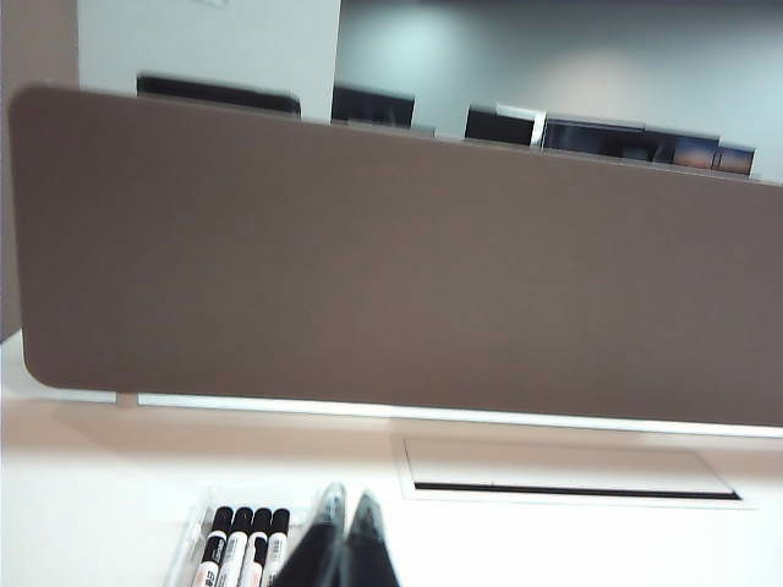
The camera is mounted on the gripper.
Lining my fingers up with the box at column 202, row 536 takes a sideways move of 15.9 centimeters to the left.
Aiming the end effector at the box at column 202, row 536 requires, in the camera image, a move down.
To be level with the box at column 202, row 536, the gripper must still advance 24.3 centimeters.
